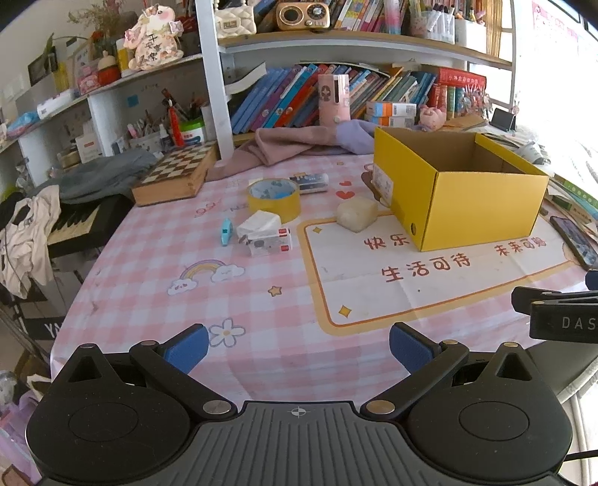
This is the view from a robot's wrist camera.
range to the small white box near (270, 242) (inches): 14.5
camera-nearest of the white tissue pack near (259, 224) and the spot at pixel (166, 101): white tissue pack near (259, 224)
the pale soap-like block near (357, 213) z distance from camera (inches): 15.8
